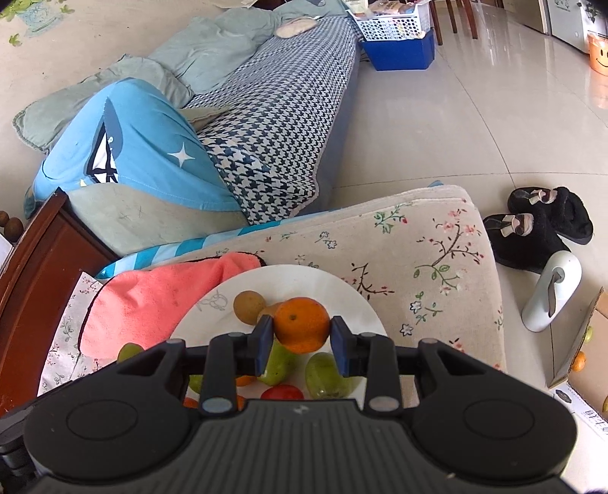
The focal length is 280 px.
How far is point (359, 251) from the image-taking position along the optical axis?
241 mm

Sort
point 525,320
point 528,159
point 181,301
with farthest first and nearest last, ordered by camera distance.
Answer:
point 528,159
point 525,320
point 181,301

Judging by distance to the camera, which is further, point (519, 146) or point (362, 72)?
point (362, 72)

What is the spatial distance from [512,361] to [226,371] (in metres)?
0.514

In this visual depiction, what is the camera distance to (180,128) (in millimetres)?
281

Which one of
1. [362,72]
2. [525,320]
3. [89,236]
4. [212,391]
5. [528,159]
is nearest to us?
[212,391]

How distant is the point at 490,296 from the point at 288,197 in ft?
1.193

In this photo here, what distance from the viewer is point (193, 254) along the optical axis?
0.342m

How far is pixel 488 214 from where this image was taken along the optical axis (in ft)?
1.805

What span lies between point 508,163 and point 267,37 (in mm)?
1317

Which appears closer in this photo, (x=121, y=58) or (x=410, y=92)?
(x=121, y=58)

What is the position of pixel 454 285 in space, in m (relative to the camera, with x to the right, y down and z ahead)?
(0.113, 0.022, 0.184)

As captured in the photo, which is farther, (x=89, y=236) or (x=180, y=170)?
(x=89, y=236)

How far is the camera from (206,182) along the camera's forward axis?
1.038ft

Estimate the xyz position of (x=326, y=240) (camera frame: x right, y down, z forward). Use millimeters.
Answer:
(24, -15, 265)

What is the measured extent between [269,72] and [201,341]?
0.707 metres

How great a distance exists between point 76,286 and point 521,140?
1.196m

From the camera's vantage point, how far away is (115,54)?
720mm

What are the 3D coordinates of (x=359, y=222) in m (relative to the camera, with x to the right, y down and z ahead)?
(0.055, -0.032, 0.260)

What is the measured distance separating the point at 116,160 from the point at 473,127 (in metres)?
0.981

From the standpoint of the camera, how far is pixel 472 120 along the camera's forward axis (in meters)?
0.768

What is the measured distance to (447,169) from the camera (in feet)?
2.239

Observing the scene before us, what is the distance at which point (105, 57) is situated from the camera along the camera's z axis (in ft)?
2.244
